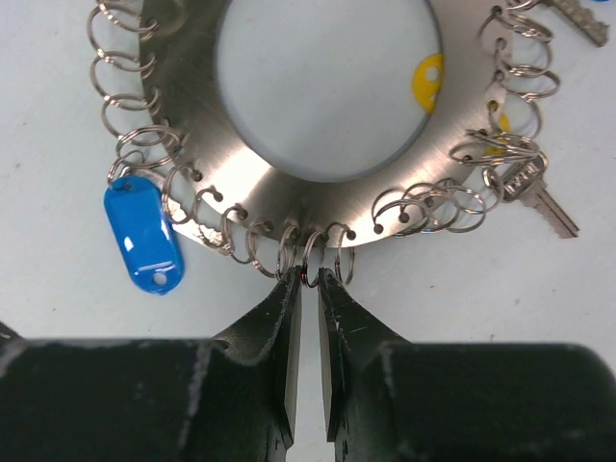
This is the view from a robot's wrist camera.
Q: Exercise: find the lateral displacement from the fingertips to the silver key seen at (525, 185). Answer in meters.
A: 0.095 metres right
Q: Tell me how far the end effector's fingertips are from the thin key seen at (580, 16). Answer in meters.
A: ~0.155 metres
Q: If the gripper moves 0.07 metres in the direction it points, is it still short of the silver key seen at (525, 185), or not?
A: no
